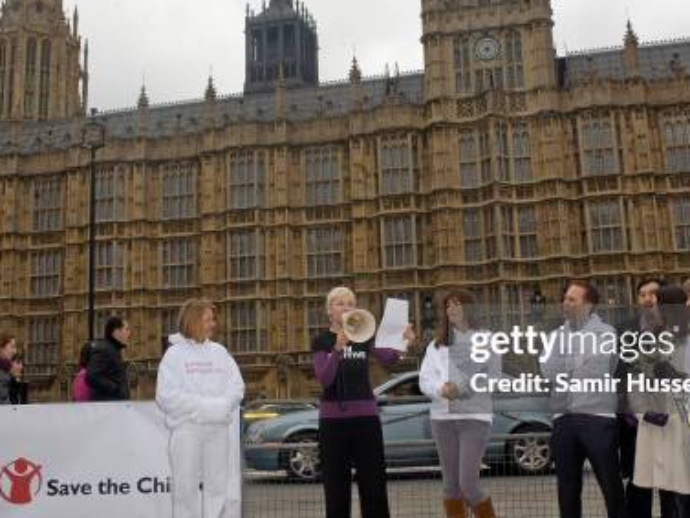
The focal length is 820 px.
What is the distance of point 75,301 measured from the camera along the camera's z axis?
3919 cm

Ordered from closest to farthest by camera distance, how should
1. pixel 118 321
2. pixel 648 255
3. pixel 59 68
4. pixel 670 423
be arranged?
pixel 670 423 → pixel 118 321 → pixel 648 255 → pixel 59 68

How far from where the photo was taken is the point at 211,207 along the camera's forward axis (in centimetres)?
3821

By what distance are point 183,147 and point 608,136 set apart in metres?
19.6

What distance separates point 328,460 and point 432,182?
29182mm

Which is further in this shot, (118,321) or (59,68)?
(59,68)

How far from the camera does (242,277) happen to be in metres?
37.1

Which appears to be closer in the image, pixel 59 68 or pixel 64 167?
pixel 64 167

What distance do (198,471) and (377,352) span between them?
1787mm

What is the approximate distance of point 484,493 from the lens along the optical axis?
21.6 ft

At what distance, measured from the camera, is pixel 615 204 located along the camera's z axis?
33.6 metres

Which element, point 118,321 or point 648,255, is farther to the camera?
point 648,255

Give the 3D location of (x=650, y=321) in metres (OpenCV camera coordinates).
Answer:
(2.55, 0.52, 6.89)

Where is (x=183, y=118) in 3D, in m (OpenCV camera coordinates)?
(-8.80, -7.71, 44.78)

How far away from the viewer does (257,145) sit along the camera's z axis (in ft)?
125

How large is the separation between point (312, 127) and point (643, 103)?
14.5 m

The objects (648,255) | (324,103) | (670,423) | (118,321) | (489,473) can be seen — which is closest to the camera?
(670,423)

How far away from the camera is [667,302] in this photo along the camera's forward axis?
676 cm

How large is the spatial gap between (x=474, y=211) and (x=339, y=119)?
25.6 feet

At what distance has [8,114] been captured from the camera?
53739mm

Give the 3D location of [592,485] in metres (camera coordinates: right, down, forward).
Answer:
(3.31, 3.03, 11.11)

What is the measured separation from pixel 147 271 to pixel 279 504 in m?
30.2

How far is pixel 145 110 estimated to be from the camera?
42283 mm
